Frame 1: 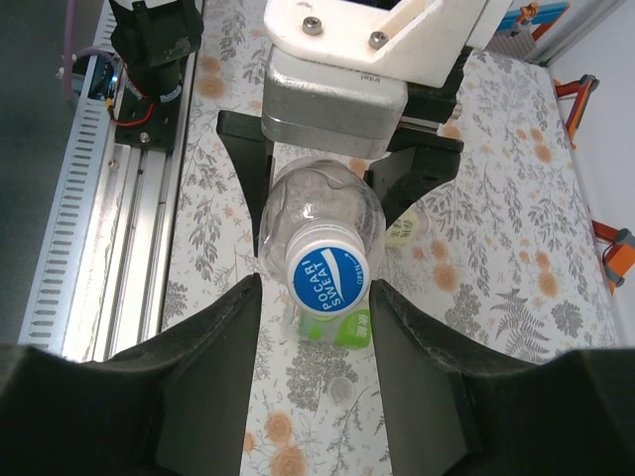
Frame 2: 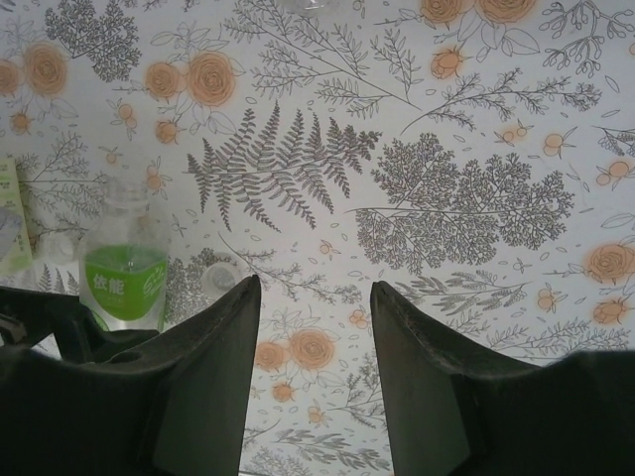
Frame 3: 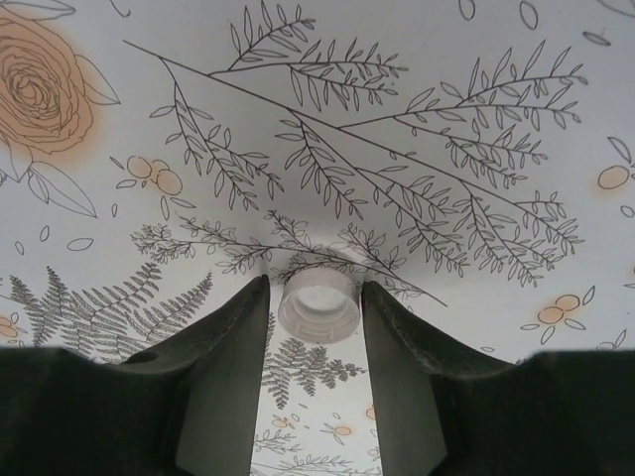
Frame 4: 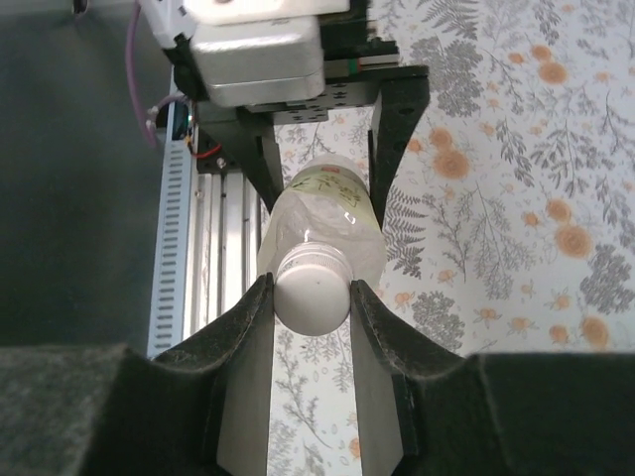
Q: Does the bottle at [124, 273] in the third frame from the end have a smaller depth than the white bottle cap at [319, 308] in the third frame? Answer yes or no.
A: No.
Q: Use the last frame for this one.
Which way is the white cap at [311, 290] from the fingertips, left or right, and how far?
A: Left 0.1 cm.
